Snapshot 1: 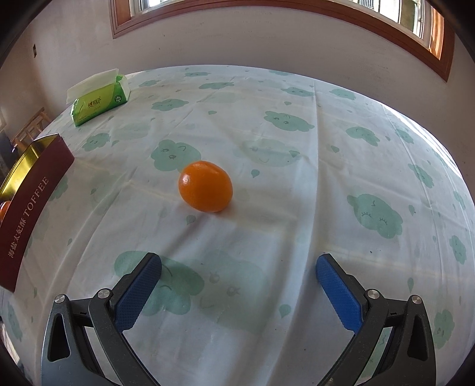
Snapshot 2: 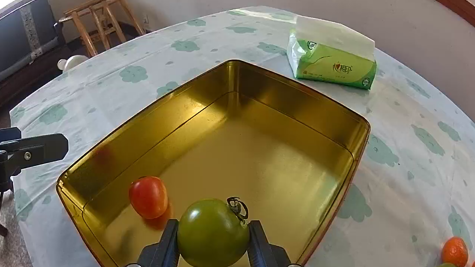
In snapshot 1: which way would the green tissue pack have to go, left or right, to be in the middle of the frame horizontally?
right
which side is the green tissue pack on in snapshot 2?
right
